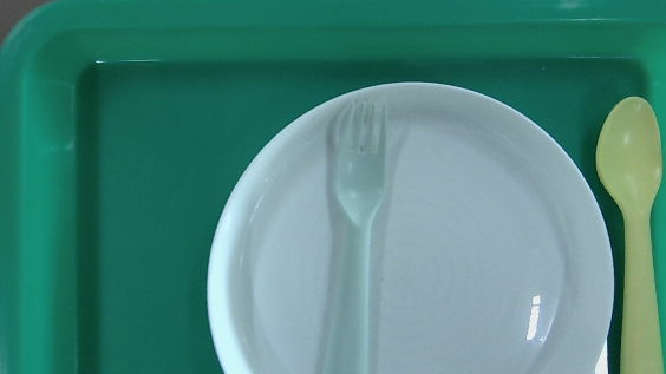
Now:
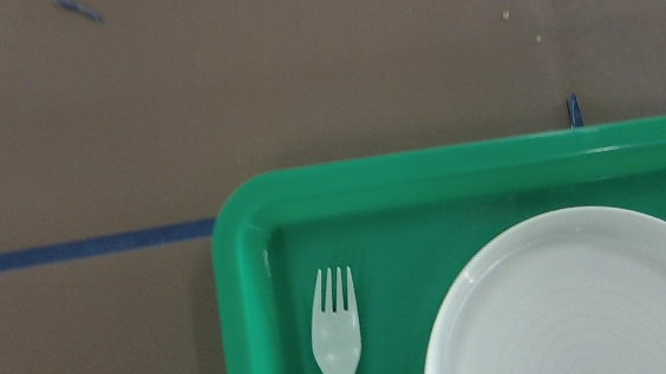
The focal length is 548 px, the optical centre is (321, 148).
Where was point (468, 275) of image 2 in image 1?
[285, 142]
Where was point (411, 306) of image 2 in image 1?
[230, 170]
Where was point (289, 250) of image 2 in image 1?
[102, 93]
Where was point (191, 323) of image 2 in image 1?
out of view
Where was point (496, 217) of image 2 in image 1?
[340, 87]
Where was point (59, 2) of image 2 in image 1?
out of view
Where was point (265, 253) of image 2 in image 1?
[72, 91]
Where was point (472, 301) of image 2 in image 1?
[291, 172]
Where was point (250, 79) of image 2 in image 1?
out of view
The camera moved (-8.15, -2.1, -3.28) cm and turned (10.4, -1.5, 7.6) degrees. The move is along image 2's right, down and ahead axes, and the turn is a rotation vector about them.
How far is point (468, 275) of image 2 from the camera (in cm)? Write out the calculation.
In image 1: (285, 142)
Lens distortion: small
With the camera's turn undone = (285, 142) rotated by (-10.4, 1.5, -7.6) degrees = (305, 246)
Shift in x = 305 - 468 = -163 px
Pixels from centre = 305 - 321 = -16 px
Depth = (focal length * move right - pixels from centre * move ahead) / shift = (548 * (-8.15) - (-16) * (-3.28)) / (-163) = (-4466.2 - 52.48) / (-163) = -4518.68 / (-163) = 27.7 cm
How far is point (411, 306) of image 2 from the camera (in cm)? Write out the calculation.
In image 1: (230, 170)
Lens distortion: small
With the camera's turn undone = (230, 170) rotated by (-10.4, 1.5, -7.6) degrees = (253, 282)
Shift in x = 253 - 411 = -158 px
Pixels from centre = 253 - 321 = -68 px
Depth = (focal length * move right - pixels from centre * move ahead) / shift = (548 * (-8.15) - (-68) * (-3.28)) / (-158) = (-4466.2 - 223.04) / (-158) = -4689.24 / (-158) = 29.7 cm
